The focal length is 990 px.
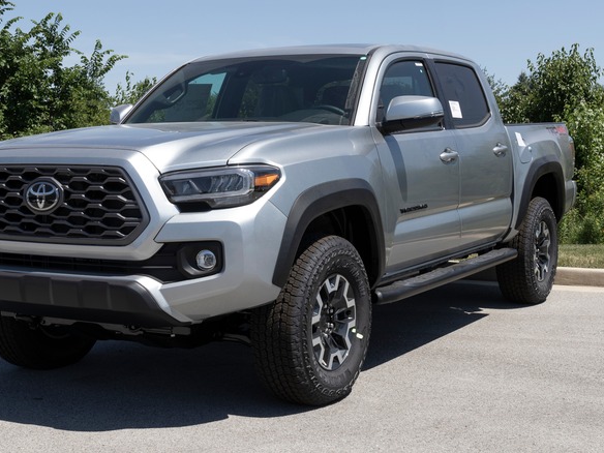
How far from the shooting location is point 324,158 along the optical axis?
5.44 m

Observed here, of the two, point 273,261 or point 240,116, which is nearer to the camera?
point 273,261

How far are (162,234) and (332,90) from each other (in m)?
1.98

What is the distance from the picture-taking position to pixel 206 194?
4.81m

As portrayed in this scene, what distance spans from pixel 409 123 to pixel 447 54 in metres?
1.82

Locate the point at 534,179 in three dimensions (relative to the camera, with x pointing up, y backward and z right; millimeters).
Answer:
(390, -8306, 1924)

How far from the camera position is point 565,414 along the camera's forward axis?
5272 millimetres

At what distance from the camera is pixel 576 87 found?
45252mm

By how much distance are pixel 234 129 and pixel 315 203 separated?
2.29 feet

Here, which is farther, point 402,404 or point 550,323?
point 550,323

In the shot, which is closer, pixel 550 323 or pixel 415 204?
pixel 415 204

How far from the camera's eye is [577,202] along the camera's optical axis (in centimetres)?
2114

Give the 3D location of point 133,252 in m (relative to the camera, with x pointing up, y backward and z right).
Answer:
(-0.13, -4.76, -0.81)

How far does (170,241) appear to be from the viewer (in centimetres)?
475

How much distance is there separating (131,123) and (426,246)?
2163 mm

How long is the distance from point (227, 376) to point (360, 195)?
4.79 feet

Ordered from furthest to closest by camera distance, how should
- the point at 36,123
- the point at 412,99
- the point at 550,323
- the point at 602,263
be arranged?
the point at 36,123, the point at 602,263, the point at 550,323, the point at 412,99

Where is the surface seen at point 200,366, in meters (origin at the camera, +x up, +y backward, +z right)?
(-0.91, -6.45, -0.66)

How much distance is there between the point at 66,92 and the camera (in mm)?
31469

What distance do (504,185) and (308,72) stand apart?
2.11m

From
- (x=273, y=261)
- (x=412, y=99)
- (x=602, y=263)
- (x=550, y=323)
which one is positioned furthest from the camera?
(x=602, y=263)

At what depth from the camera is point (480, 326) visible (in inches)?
308

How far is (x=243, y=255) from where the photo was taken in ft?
15.8
